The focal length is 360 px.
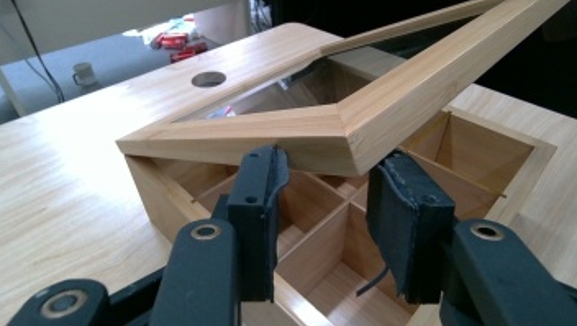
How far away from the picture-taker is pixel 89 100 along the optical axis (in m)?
0.472

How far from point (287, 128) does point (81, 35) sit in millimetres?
1683

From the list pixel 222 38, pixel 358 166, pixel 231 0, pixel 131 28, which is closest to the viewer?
pixel 358 166

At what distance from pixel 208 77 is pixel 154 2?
1347mm

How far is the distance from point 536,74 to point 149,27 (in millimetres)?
2391

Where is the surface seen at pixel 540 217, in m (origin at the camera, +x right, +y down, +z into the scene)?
(0.218, 0.047, 0.303)

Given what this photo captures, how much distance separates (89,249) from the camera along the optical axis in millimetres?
291

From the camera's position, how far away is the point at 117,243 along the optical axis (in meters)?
0.295

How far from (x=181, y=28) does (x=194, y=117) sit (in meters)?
2.381

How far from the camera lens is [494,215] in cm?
21.1

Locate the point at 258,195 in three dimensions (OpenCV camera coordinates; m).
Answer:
(-0.006, 0.007, 0.076)

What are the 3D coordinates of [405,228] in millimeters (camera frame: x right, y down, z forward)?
(25, 14, 74)

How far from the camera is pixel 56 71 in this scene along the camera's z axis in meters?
2.019

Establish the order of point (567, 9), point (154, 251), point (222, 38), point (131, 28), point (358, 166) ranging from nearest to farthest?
1. point (358, 166)
2. point (567, 9)
3. point (154, 251)
4. point (131, 28)
5. point (222, 38)

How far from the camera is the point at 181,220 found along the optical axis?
234 millimetres

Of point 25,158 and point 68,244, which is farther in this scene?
point 25,158

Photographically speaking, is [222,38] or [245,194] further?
[222,38]

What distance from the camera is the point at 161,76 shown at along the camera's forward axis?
1.711ft

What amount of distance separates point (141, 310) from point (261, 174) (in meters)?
0.037

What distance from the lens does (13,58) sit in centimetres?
134.2

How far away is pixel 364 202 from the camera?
0.786ft

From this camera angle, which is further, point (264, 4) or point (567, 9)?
point (264, 4)

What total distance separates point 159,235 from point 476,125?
10.84 inches
